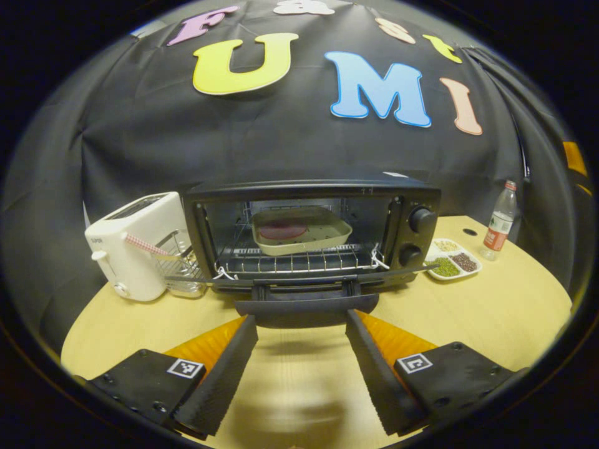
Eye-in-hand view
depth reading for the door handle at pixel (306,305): 143 millimeters
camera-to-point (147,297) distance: 266 millimeters
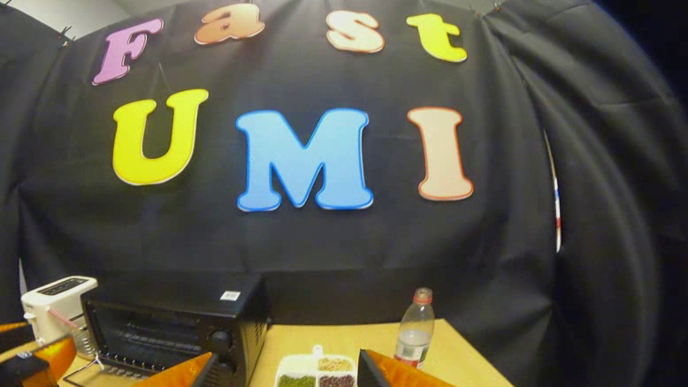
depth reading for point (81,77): 619 millimeters
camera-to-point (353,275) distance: 701 millimeters
